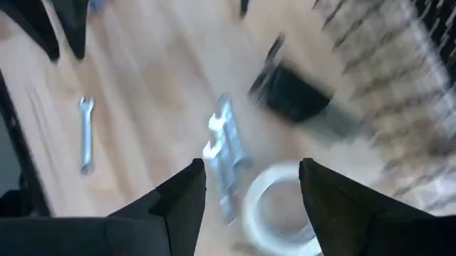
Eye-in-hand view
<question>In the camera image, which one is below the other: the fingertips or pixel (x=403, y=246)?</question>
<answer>Pixel (x=403, y=246)</answer>
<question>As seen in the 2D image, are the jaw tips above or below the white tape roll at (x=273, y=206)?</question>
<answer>Above</answer>
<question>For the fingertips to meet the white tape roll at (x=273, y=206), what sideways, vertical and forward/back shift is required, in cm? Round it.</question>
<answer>Right: 5 centimeters, down: 15 centimeters, forward: 16 centimeters</answer>
